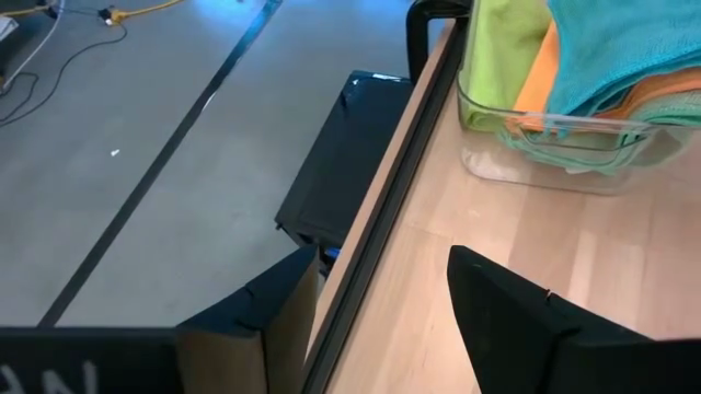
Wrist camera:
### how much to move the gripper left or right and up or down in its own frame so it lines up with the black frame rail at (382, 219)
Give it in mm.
15 millimeters to the right, then 68 millimeters down.

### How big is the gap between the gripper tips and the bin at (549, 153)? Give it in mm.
241 millimeters.

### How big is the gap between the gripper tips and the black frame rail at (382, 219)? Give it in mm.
207 millimeters.

